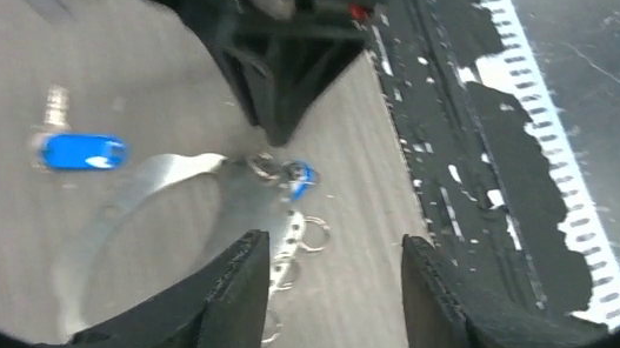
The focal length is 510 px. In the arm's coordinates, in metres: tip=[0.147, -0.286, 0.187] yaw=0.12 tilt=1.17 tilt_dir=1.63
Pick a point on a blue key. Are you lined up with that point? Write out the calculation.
Blue key: pixel (70, 151)
Where the gripper would land, going straight down: (296, 292)
Error right in the picture ≈ -0.143 m
Error up in the picture ≈ 0.083 m
Picture right, in the arm's axes = (cos(yaw), sin(yaw)) = (cos(0.12), sin(0.12)) = (0.993, 0.120)
Picture up, in the arm's axes = (-sin(yaw), cos(yaw)) = (-0.120, 0.993)
Move = error right × picture right + error up × picture up = -0.143 × (0.993, 0.120) + 0.083 × (-0.120, 0.993) = (-0.152, 0.065) m
Target = tip + move = (0.147, -0.286) + (-0.152, 0.065) = (-0.005, -0.221) m
Distance to move = √((-0.152)² + 0.065²) = 0.165 m
Lined up (within 0.02 m)? 0.165 ≥ 0.02, so no
